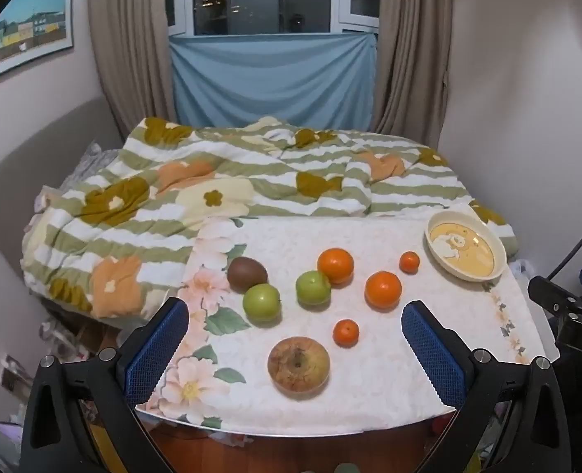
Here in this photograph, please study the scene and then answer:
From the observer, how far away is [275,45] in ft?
3.955

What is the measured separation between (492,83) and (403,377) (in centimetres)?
127.9

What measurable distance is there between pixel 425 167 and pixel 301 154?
0.596m

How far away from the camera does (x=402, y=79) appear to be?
3.850ft

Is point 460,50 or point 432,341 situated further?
point 460,50

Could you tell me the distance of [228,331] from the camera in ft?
1.130

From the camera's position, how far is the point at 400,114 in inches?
52.69

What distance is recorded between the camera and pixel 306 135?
49.47 inches

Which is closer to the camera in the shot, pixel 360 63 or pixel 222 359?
pixel 222 359

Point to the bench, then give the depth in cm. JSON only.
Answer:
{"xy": [381, 405], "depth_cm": 25.7}

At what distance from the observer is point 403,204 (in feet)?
2.838

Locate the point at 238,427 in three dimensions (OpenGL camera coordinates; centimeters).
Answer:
(-6.4, -22.9, -23.6)

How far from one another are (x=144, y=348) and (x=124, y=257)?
786 mm

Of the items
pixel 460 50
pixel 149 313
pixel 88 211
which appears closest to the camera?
pixel 149 313

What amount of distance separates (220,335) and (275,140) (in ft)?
3.431

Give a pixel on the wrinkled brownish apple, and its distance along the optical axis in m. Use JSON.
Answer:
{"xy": [299, 365], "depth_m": 0.255}

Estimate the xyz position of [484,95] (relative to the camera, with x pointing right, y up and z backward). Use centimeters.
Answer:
(93.7, 67.6, -82.4)

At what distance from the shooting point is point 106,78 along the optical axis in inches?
39.87

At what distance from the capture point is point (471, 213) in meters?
0.518
